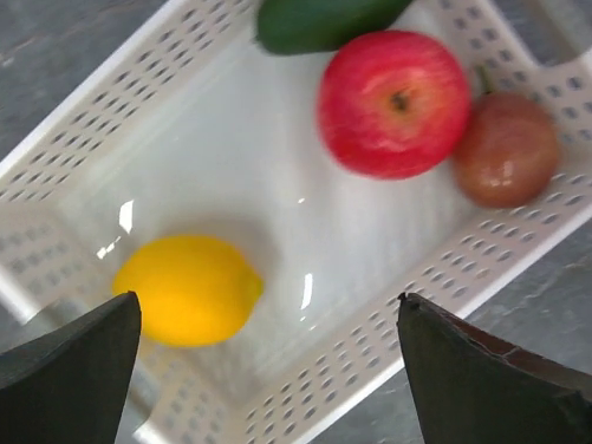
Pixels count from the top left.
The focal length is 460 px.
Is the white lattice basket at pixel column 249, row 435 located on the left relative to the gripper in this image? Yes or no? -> yes
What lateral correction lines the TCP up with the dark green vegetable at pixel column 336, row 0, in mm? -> 34 mm right
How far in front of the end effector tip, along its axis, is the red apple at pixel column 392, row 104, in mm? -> approximately 114 mm
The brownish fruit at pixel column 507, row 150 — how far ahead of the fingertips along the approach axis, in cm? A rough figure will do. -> approximately 11 cm
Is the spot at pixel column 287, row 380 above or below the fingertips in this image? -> below
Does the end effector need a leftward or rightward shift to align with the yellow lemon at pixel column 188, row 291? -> left
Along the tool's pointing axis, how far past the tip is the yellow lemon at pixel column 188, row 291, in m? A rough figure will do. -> approximately 0.06 m
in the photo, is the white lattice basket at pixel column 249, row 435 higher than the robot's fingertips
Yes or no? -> no
